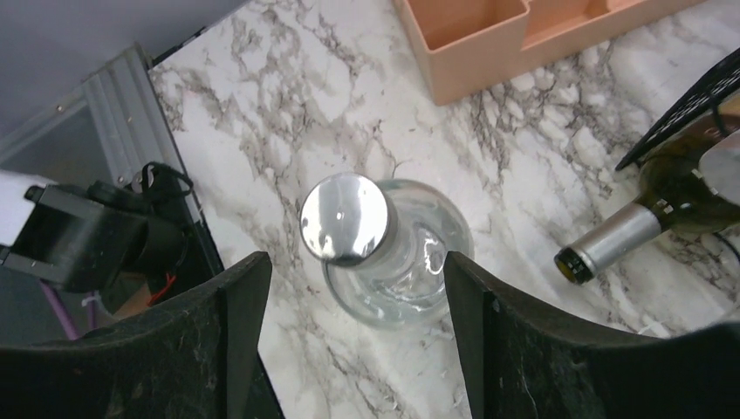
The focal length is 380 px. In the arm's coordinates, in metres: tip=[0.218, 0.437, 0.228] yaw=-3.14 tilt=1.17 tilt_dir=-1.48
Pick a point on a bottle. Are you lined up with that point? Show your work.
Bottle: pixel (381, 229)
Spot straight below the gripper: (358, 259)
Error right in the image ≈ 0.014 m
Error up in the image ≈ 0.006 m
Image right, in the arm's axes = (cos(yaw), sin(yaw)) = (cos(-3.14), sin(-3.14)) = (-1.000, -0.002)
Image up, in the arm's axes = (-sin(yaw), cos(yaw)) = (0.002, -1.000)
Move = error right · image right + error up · image up = 0.014 · (-1.000, -0.002) + 0.006 · (0.002, -1.000) = (-0.014, -0.006) m
Goal = tip + move = (0.218, 0.437) + (-0.014, -0.006) = (0.204, 0.431) m
Length of the move = √((-0.014)² + (-0.006)²) = 0.015 m
Lined up (within 0.02 m)? 0.015 < 0.02, so yes
